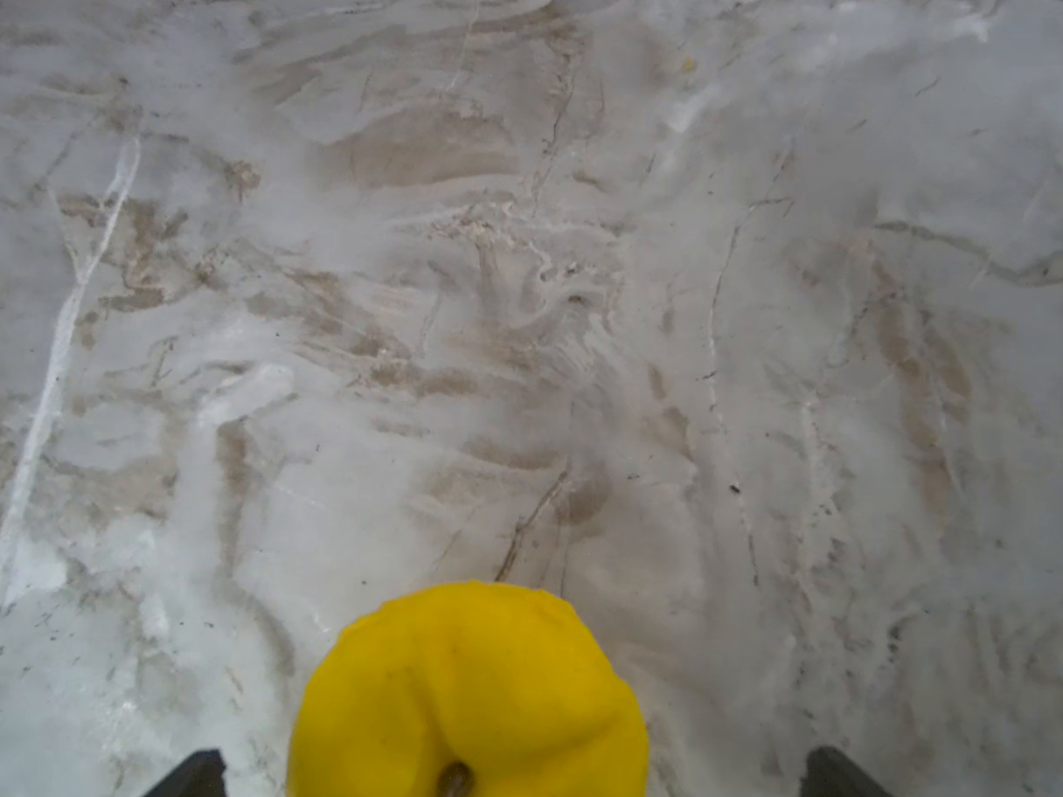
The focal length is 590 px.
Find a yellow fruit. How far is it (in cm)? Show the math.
Pixel: (472, 674)
Endpoints: (288, 778), (645, 778)
Apparent size = 645 − 288 = 357 px
Actual size ≈ 5.7 cm
Depth = focal length × actual size / apparent size = 590 × 5.7 / 357 = 9.4 cm
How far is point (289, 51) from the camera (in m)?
0.201
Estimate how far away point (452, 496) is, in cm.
16.3
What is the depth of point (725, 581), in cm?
15.4
